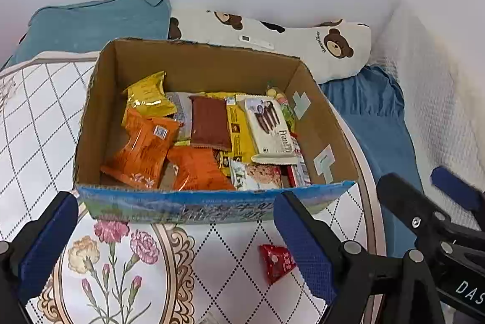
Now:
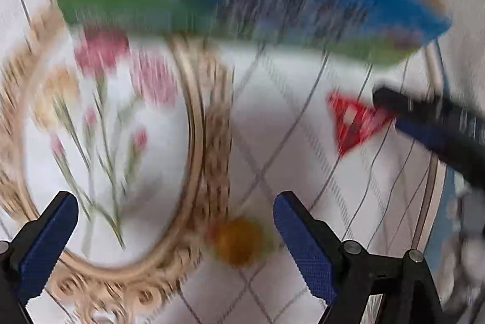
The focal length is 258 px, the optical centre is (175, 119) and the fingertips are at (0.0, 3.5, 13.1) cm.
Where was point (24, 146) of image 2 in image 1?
[63, 280]
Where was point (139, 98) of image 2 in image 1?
[136, 258]
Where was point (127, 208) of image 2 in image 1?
[130, 320]
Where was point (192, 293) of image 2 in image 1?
out of view
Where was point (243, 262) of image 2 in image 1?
out of view
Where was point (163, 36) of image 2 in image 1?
[149, 223]
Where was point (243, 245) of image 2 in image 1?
out of view
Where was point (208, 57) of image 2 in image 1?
[178, 233]
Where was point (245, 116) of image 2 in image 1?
[203, 264]
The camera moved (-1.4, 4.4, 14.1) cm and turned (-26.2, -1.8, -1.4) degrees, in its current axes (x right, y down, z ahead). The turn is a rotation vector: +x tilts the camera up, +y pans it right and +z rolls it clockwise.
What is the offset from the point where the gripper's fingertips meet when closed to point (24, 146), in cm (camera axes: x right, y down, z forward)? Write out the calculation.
In image 1: (63, 280)
Lens distortion: too large to triangulate
Depth by eye ≈ 18.6 cm
Right of the camera ≈ -12.4 cm
Down from the camera ≈ 2.2 cm
Offset = (right, down, depth) - fingertips = (-12.4, 2.2, 18.6) - (0.0, 3.5, 13.1) = (-12.4, -1.3, 5.5) cm
Between the fingers? no
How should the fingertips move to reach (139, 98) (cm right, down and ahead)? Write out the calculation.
In image 1: (136, 258)
Lens distortion: too large to triangulate
Depth by eye ≈ 19.8 cm
Right of the camera = (x - centre x) · depth / focal length = (139 - 175) · 19.8 / 258 = -2.8 cm
Down from the camera = (y - centre y) · depth / focal length = (98 - 119) · 19.8 / 258 = -1.6 cm
Offset = (right, down, depth) - fingertips = (-2.8, -1.6, 19.8) - (0.0, 3.5, 13.1) = (-2.8, -5.1, 6.7) cm
Between the fingers? no
